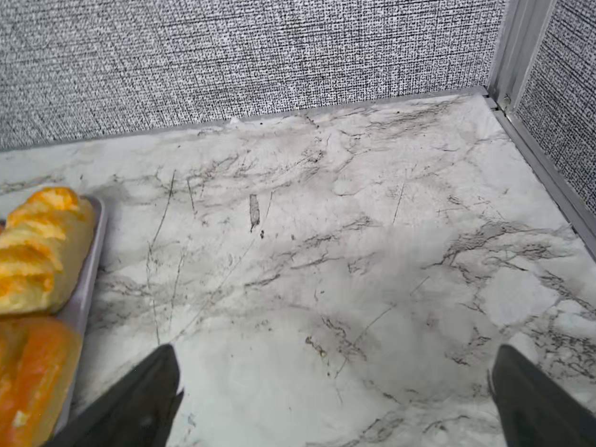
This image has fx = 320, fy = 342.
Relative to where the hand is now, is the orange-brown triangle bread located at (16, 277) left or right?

Left

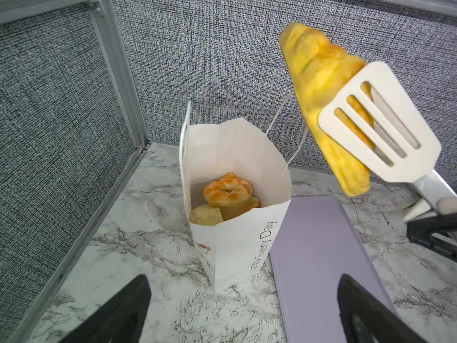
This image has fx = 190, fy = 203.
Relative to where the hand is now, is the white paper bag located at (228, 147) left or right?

Left

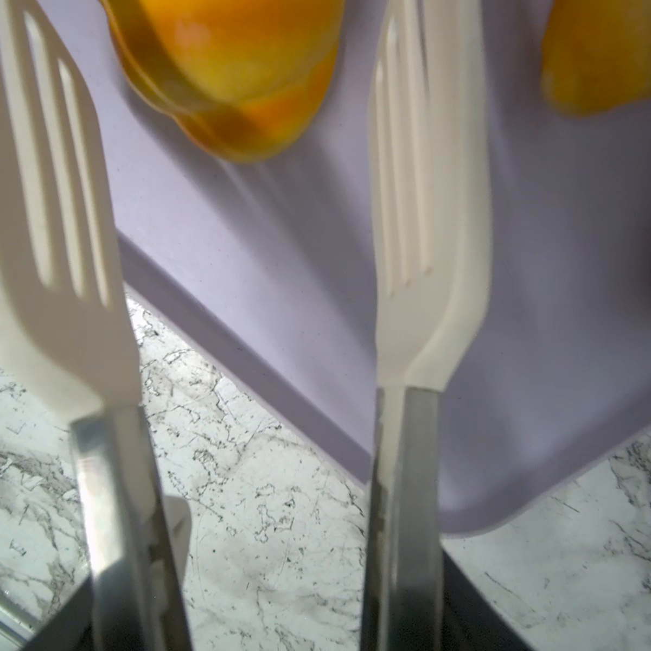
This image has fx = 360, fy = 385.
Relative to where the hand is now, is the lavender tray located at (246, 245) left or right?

Left

